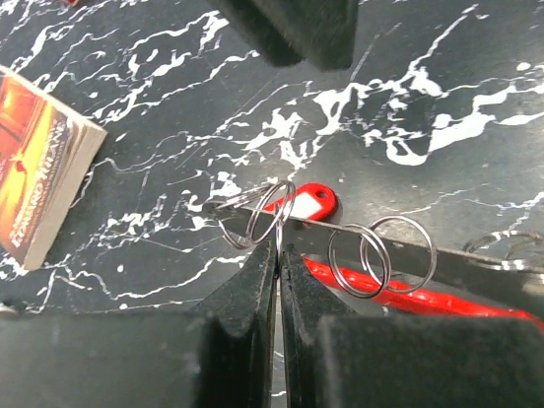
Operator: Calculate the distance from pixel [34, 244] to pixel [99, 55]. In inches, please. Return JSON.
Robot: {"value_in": 7}
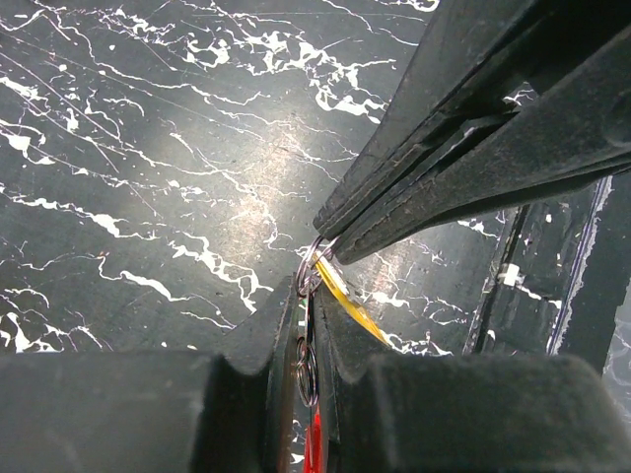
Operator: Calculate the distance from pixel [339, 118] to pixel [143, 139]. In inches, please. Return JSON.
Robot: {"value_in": 7}
